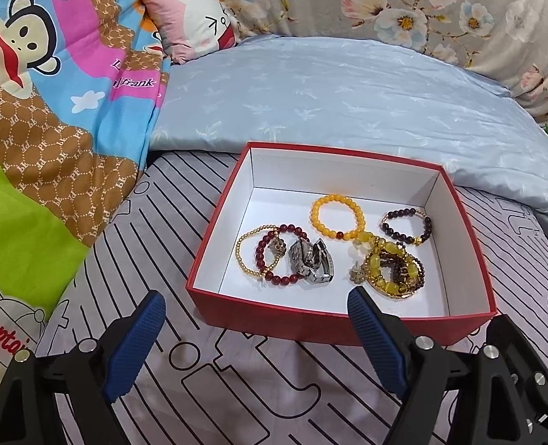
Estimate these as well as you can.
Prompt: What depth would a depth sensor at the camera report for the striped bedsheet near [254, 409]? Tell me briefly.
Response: The depth is 15.5 centimetres.

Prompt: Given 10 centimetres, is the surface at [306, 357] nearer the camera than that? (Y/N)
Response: N

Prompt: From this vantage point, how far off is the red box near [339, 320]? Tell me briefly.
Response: Its depth is about 14.6 centimetres.

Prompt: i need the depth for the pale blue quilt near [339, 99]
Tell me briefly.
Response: 43.0 centimetres, roughly.

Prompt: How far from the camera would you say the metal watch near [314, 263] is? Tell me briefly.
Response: About 23.7 centimetres.

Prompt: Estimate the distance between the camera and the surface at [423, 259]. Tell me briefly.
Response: I'd say 24.3 centimetres.

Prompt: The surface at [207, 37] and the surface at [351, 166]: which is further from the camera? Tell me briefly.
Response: Probably the surface at [207, 37].

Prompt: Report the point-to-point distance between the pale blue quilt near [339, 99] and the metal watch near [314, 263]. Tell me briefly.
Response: Estimated: 33.5 centimetres.

